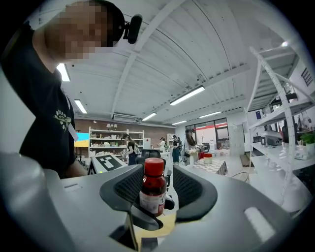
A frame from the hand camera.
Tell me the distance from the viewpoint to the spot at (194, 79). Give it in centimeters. 176.5 cm.
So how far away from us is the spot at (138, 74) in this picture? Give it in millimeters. 1593 mm.
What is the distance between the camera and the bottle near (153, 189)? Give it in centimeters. 9.0 cm.
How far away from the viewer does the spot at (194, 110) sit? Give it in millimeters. 3847 mm.
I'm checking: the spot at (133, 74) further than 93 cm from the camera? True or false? True.
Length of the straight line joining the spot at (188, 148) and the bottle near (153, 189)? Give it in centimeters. 171.5 cm.
